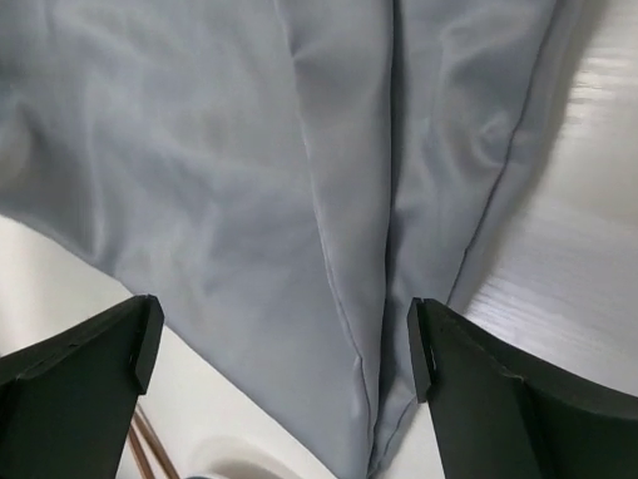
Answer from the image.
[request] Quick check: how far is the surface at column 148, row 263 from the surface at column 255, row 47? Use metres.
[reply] 0.182 m
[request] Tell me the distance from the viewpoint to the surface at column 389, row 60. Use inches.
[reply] 7.7 in
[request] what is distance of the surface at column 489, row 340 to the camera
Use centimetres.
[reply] 10.8 cm
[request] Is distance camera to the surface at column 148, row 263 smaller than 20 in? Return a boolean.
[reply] true
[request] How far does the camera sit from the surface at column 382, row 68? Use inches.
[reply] 7.7 in
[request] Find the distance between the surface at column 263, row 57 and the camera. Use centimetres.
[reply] 23.2 cm
